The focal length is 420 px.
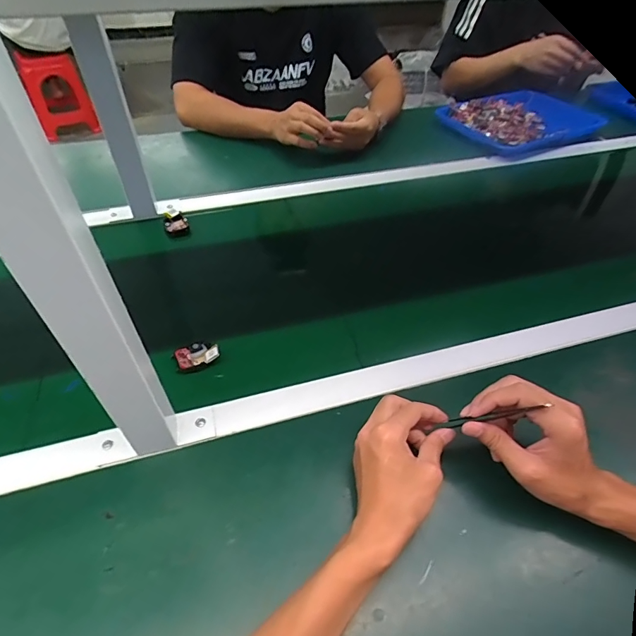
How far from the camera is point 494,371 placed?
50.8 centimetres

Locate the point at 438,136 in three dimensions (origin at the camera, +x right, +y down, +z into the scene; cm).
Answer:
(27.8, -41.8, 96.0)

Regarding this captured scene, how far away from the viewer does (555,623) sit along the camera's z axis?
342 millimetres

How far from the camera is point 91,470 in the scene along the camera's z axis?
417 millimetres

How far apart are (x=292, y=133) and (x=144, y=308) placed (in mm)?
441

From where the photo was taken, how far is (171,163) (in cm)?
88.4

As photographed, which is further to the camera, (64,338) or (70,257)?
(64,338)

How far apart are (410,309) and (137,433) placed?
37.3 cm

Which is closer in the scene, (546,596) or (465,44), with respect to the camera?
(546,596)

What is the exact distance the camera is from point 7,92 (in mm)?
195

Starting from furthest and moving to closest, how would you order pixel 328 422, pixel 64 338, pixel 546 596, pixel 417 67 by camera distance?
pixel 417 67
pixel 328 422
pixel 546 596
pixel 64 338

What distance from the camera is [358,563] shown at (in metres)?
0.319

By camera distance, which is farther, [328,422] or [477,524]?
[328,422]

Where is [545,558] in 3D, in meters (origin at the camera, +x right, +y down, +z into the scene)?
(0.205, 0.217, 0.375)

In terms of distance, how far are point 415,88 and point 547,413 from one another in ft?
7.890

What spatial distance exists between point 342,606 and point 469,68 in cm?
134.7

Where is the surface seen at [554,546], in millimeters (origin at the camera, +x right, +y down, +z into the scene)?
(215, 207, 379)

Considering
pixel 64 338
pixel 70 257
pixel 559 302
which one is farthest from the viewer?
pixel 559 302

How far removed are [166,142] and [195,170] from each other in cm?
12.4

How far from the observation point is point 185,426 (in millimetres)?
447

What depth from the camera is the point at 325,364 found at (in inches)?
19.82

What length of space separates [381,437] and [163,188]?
0.697 m

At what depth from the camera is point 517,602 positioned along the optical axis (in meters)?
0.358
